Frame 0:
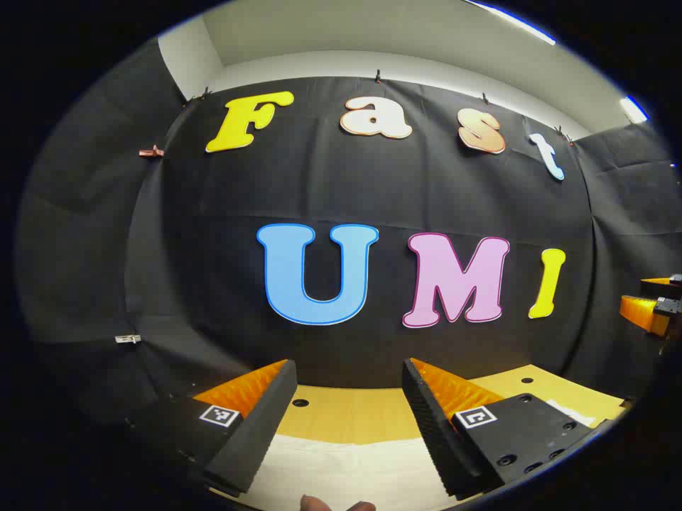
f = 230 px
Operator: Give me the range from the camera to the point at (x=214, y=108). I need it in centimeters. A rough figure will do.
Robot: 53 cm.
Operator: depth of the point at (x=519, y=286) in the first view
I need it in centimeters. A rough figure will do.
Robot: 51 cm.
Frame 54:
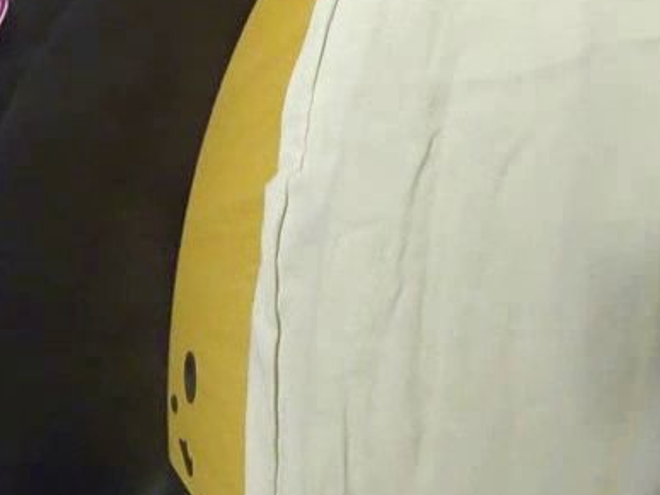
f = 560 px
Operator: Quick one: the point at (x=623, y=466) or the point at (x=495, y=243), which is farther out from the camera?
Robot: The point at (x=495, y=243).
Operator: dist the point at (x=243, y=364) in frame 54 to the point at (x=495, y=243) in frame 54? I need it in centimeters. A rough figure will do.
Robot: 29 cm.
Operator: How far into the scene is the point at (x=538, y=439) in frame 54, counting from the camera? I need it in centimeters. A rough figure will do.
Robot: 14 cm.
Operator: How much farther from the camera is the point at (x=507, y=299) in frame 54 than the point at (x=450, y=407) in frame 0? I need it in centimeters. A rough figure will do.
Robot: 10 cm.
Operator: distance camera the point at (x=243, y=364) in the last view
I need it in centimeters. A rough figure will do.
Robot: 42 cm.
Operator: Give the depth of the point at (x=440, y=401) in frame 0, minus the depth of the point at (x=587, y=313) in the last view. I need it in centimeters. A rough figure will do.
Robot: -6 cm.
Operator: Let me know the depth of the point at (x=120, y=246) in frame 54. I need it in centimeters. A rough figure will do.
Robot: 64 cm.
